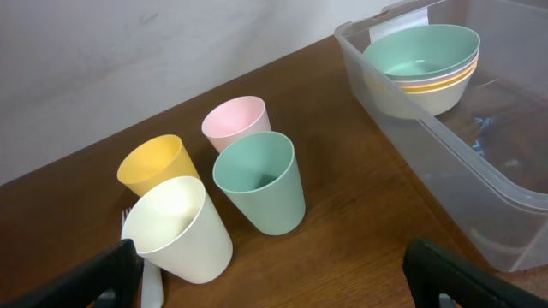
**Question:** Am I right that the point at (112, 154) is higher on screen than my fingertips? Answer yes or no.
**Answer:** yes

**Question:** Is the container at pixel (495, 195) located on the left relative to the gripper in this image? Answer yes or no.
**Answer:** no

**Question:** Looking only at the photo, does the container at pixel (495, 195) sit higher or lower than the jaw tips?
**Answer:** higher

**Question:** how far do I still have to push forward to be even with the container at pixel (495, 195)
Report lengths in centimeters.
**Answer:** around 5.7 cm

